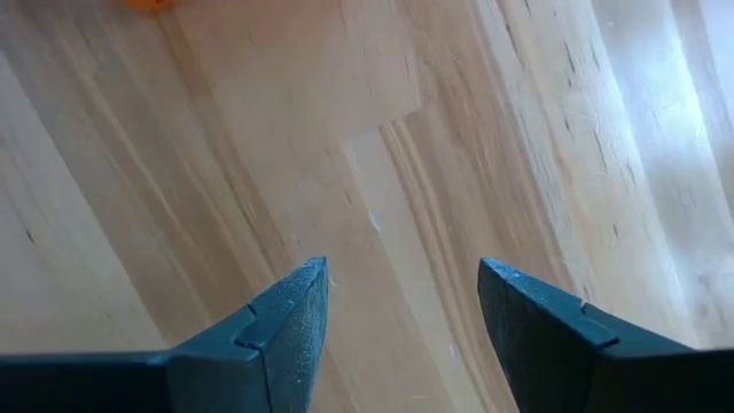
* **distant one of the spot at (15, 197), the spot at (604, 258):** the spot at (604, 258)
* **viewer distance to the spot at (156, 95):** 130 millimetres
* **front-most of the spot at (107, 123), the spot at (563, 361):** the spot at (563, 361)
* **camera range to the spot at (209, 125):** 134 millimetres
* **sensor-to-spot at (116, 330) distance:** 131 millimetres
